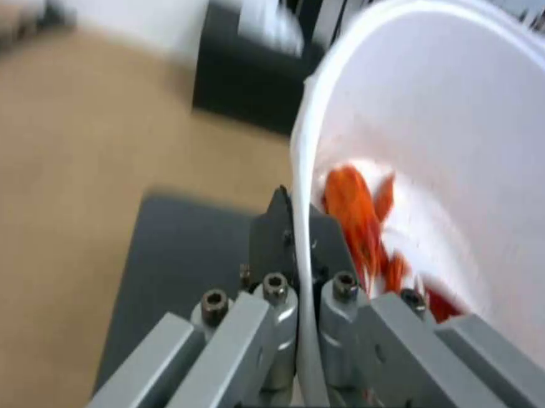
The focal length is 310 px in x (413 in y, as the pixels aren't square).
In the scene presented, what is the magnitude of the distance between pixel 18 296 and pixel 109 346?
0.080 meters

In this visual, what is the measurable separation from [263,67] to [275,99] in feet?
0.138

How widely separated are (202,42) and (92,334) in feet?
0.976

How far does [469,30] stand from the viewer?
0.608 ft

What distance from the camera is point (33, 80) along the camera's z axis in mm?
370

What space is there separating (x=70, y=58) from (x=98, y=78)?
4.8cm

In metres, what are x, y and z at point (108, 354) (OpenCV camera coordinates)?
(-0.128, 0.089, 0.230)

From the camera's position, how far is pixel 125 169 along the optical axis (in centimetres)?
34.2

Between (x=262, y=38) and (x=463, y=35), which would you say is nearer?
(x=463, y=35)

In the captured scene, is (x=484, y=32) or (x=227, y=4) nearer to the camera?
(x=484, y=32)

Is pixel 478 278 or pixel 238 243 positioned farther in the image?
pixel 238 243

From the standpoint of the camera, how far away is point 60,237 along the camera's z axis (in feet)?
0.893

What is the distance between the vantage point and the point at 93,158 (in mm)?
335

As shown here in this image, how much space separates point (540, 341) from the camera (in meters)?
0.201

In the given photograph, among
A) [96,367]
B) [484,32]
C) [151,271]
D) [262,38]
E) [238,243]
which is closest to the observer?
[484,32]

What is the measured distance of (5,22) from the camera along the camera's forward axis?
16.03 inches

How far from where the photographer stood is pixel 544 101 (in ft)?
0.633

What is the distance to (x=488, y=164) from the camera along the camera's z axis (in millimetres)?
218

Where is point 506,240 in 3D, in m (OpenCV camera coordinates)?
(0.165, 0.020, 0.219)

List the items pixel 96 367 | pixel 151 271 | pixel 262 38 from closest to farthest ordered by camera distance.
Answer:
pixel 96 367 < pixel 151 271 < pixel 262 38

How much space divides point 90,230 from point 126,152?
0.315 ft

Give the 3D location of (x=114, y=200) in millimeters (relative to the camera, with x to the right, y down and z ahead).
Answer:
(-167, -3, 314)

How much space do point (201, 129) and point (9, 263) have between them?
0.816 feet
